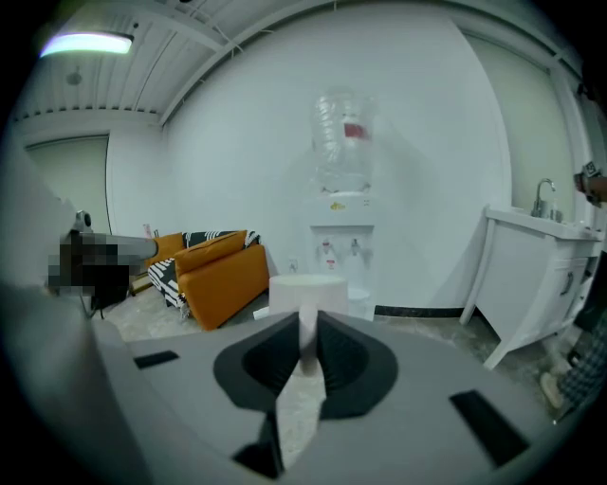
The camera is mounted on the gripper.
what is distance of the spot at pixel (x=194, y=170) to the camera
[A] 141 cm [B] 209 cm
[A]
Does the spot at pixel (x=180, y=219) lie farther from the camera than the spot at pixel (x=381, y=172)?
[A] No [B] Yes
[B]
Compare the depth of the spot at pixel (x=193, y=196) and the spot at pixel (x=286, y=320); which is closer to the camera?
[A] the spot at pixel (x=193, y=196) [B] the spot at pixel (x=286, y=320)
[B]
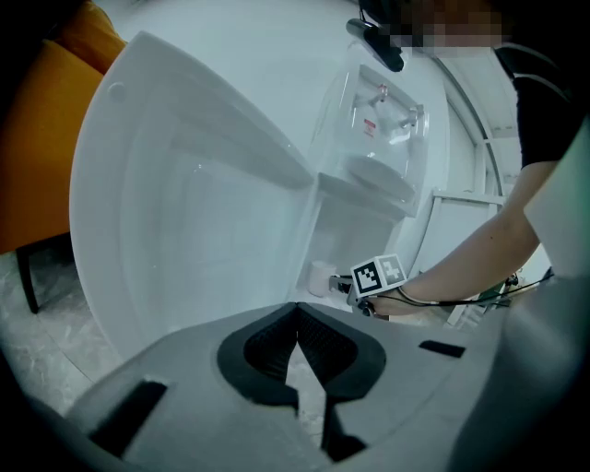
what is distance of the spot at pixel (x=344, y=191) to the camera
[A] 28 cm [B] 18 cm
[A]
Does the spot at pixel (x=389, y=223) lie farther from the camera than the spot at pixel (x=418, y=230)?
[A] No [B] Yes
[A]
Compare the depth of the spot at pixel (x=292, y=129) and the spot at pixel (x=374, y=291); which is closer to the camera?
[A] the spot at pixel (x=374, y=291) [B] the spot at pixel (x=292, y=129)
[A]
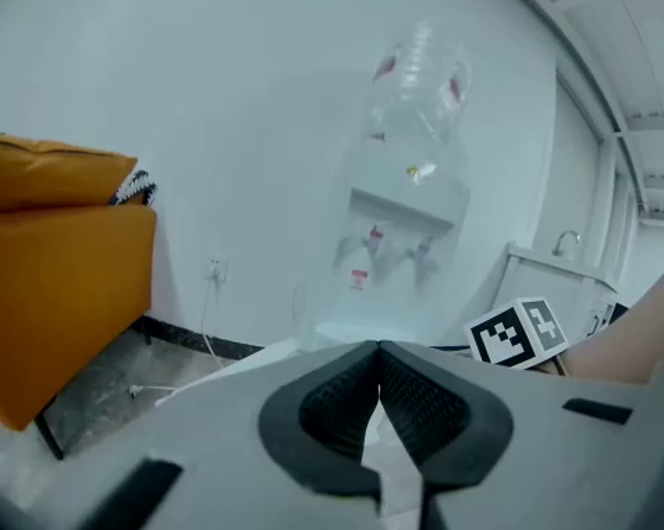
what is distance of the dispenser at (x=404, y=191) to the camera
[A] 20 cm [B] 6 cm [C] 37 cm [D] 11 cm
[C]
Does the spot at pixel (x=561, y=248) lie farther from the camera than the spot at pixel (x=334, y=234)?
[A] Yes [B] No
[A]
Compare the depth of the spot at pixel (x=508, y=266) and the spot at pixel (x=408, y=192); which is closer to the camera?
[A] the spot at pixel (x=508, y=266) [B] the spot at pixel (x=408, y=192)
[B]
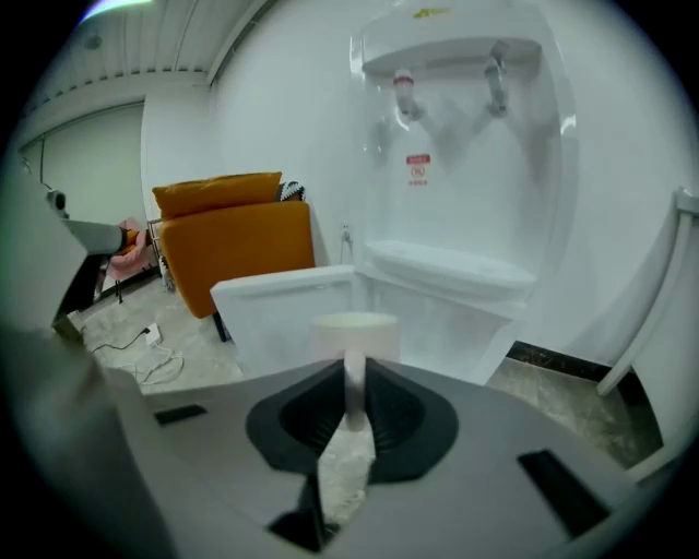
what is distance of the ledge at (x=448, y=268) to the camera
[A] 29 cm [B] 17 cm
[B]
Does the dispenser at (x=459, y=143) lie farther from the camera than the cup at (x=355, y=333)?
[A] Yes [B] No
[A]
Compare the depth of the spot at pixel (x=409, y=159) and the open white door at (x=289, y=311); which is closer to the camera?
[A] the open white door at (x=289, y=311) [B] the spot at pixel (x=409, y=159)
[B]
